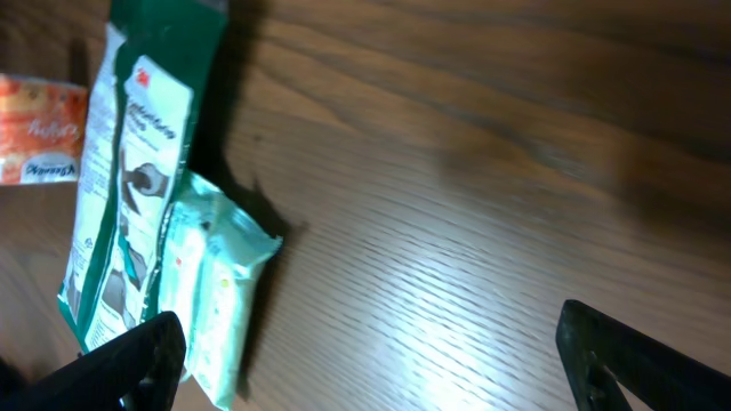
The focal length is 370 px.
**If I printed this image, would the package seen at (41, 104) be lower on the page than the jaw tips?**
no

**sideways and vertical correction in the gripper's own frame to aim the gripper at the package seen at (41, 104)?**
223 mm left, 28 mm up

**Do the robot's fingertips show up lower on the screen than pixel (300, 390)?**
no

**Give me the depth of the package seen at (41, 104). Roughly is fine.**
254 mm

